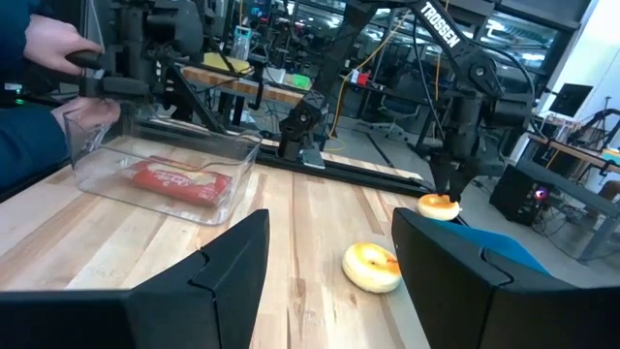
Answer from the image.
Seen from the camera, point x=405, y=131 lies further off than point x=281, y=217 by about 3.99 metres.
From where the picture was taken, point x=273, y=276 is about 0.39 metres away.
Looking through the camera, point x=492, y=34 is about 4.34 metres away.
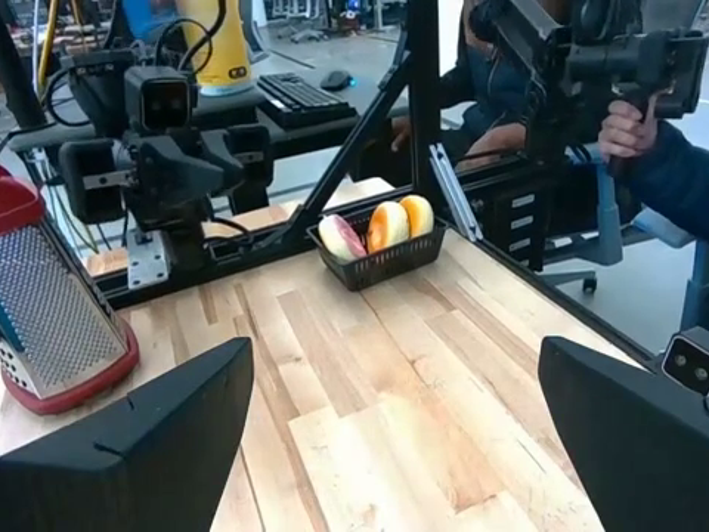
Seen from the camera, point x=656, y=256 lies further off than point x=520, y=164 by about 1.08 metres.
From where the picture was taken, point x=112, y=294 is about 0.60 metres away.
Looking through the camera, point x=368, y=483 is about 0.37 metres away.
